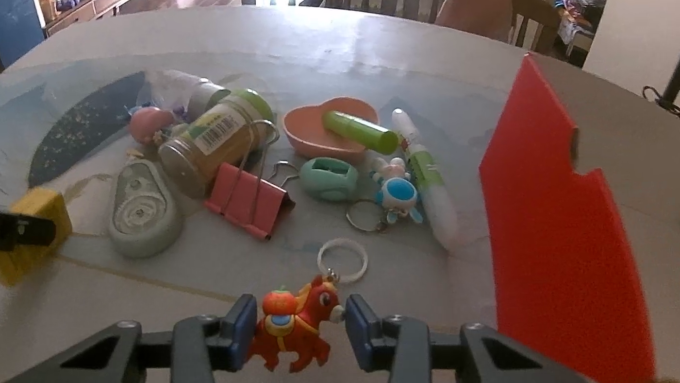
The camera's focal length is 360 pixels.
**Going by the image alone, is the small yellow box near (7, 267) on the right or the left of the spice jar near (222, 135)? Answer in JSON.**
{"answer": "left"}

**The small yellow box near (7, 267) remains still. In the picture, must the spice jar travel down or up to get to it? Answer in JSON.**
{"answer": "down"}

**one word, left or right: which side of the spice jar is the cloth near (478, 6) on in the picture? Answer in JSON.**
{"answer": "right"}

